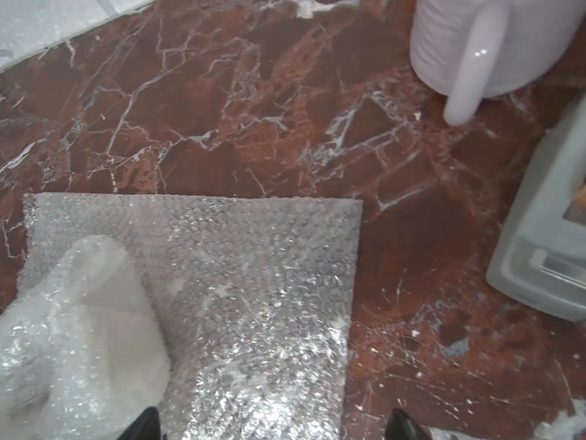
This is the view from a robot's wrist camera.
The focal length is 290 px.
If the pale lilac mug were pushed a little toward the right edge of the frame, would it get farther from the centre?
yes
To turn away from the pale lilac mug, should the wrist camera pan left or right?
left
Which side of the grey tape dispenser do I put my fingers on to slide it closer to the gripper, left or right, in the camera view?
right
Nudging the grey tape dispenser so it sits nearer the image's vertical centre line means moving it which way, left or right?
left
